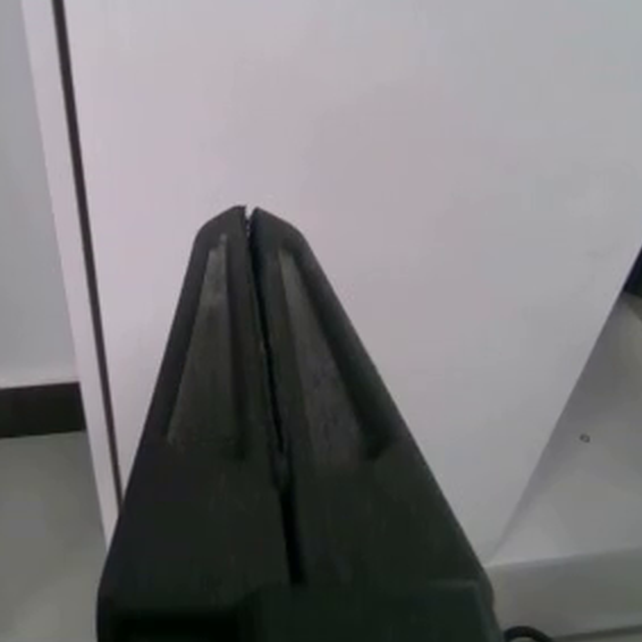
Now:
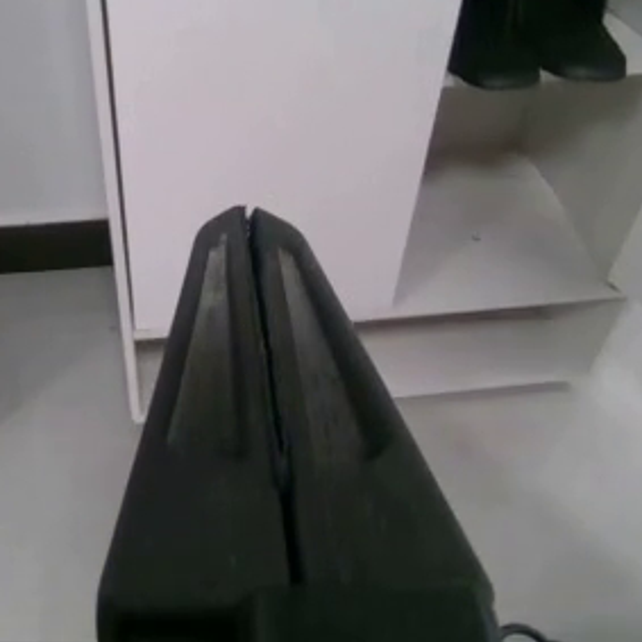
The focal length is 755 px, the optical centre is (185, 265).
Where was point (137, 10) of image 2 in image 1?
[135, 245]
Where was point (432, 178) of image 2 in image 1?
hidden
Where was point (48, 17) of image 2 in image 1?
[17, 149]
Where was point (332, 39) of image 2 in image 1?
[445, 272]
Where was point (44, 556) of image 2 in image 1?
out of view
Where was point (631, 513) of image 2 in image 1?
out of view
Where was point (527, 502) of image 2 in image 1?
out of view
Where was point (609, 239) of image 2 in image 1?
out of view
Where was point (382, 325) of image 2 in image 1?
hidden
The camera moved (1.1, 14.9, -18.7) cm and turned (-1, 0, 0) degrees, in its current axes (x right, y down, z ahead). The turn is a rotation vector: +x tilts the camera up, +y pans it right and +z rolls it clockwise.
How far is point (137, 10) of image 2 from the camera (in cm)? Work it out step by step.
In image 1: (135, 245)
Lens distortion: small
With the camera's turn undone = (135, 245) rotated by (1, 0, 0) degrees = (135, 232)
Shift in y = 232 − 10 = 222 px
Pixels from centre = 232 − 265 = -33 px
Depth = (focal length × move down − pixels from centre × move ahead) ÷ shift = (755 × 14.9 − (-33) × (-18.7)) ÷ 222 = (11249.5 − 617.1) ÷ 222 = 10632.4 ÷ 222 = 47.9 cm
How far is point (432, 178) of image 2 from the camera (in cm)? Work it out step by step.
In image 1: hidden, so can't triangulate
Depth ≈ 81.1 cm
